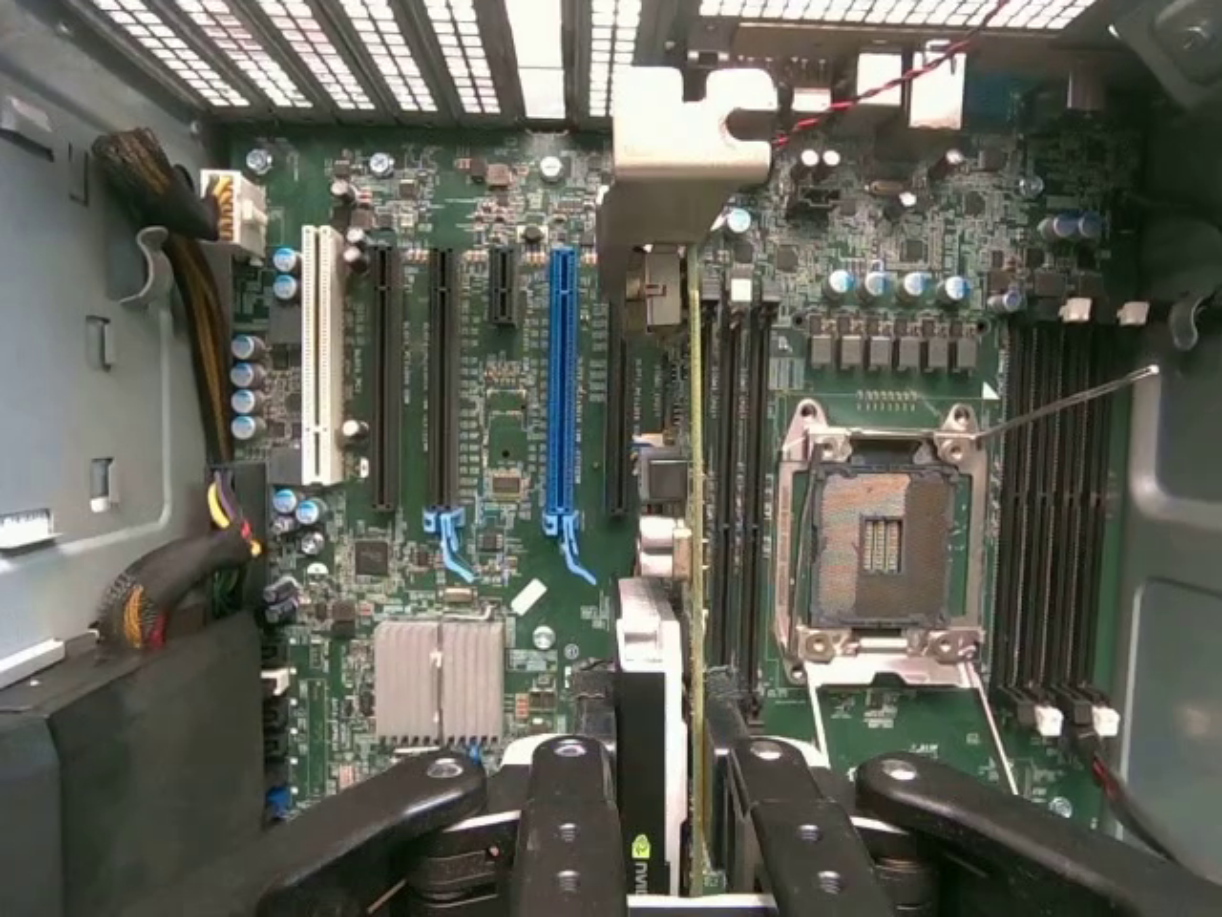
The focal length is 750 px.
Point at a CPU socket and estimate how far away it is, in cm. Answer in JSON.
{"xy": [888, 535], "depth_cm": 27.1}
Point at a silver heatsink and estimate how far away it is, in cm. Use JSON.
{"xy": [440, 679], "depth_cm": 26.6}
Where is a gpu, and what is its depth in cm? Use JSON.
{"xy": [661, 289], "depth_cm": 13.6}
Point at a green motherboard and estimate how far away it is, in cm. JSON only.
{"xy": [476, 480], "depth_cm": 26.7}
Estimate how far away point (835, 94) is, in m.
0.254
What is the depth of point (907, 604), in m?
0.272
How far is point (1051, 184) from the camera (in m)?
0.267
